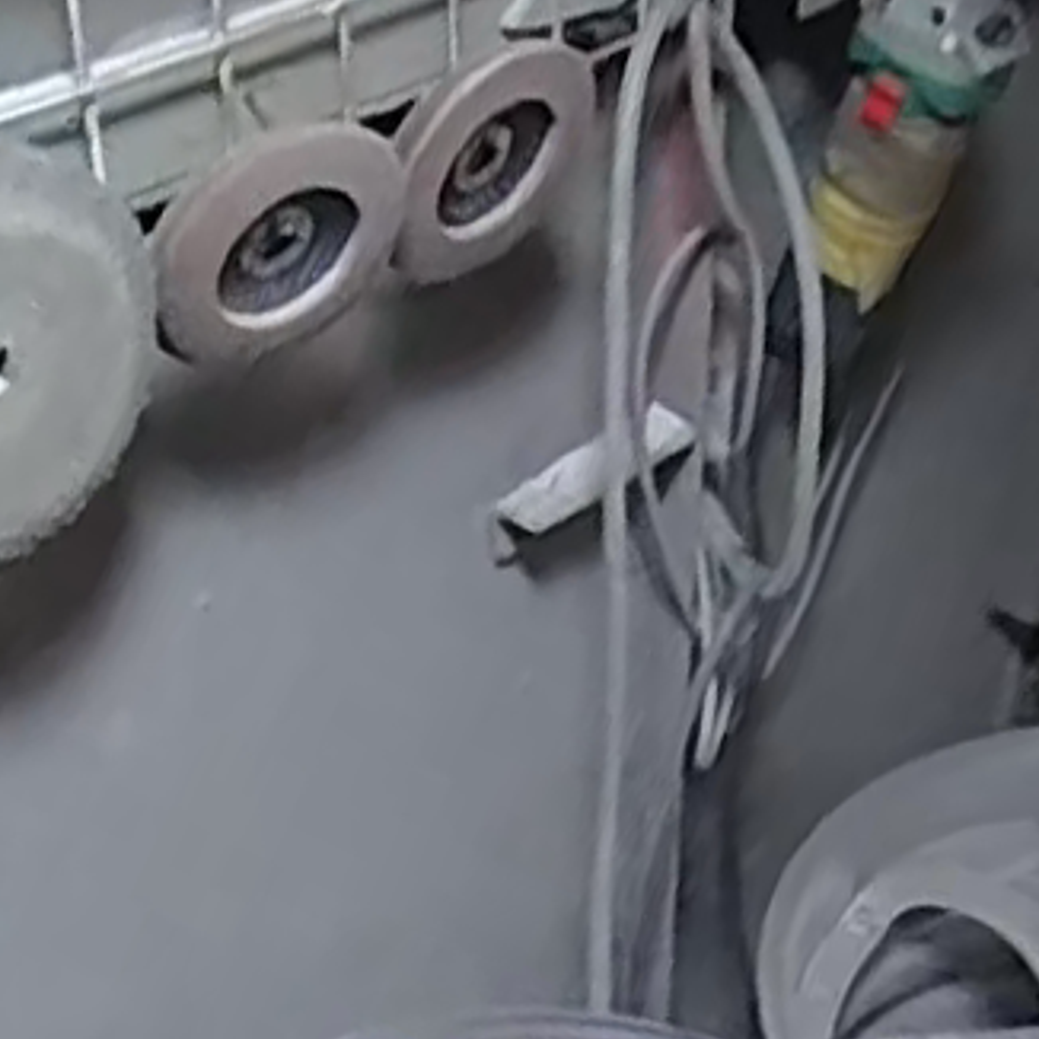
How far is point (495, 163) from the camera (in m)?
0.68
